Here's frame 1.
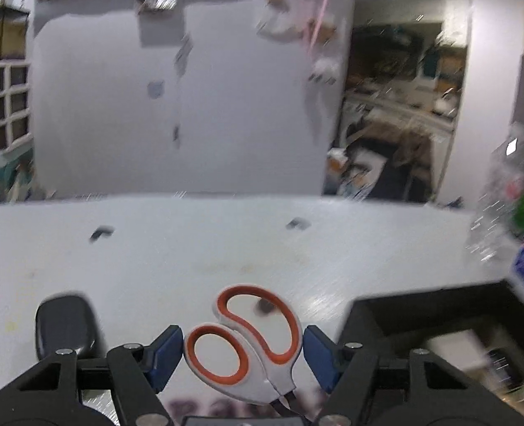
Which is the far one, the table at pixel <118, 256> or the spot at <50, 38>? the spot at <50, 38>
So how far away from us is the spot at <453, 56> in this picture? 76.1 inches
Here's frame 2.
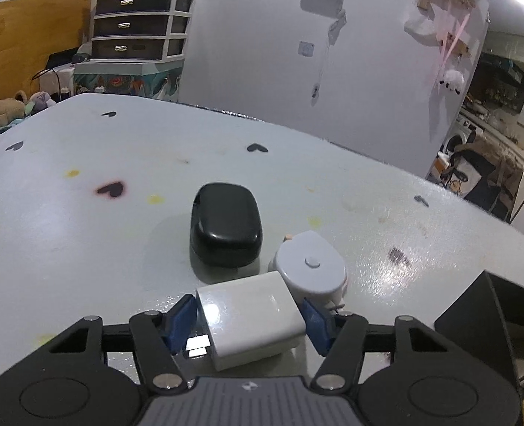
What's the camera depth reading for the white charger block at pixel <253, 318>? 5.3 inches
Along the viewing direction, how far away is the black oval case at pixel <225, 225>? 7.3 inches
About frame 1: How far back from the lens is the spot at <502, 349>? 7.7 inches
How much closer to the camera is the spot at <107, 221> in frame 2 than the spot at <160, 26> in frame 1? 25.7 inches
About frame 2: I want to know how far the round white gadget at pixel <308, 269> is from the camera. 7.0 inches
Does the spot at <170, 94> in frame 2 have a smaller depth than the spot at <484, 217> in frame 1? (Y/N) N
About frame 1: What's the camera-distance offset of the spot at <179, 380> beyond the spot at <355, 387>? 4.5 inches
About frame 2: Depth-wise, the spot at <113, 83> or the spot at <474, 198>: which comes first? the spot at <113, 83>
